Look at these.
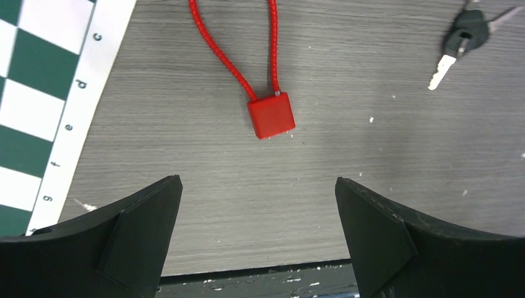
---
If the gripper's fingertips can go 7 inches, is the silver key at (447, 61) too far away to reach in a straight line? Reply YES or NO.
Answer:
YES.
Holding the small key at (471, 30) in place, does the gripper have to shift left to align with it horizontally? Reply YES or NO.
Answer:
NO.
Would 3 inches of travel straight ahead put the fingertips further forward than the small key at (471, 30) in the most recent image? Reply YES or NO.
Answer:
NO.
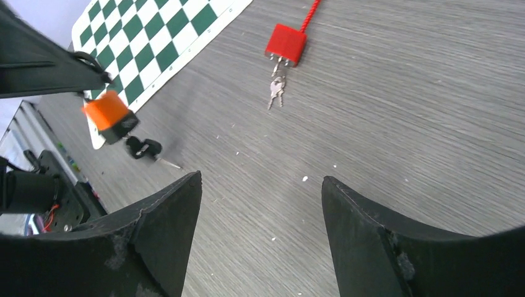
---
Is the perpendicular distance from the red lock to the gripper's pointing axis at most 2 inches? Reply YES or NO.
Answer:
YES.
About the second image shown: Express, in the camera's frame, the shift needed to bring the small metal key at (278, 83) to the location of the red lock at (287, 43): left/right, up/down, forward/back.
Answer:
0.3 inches right / 1.4 inches up / 0.7 inches back.
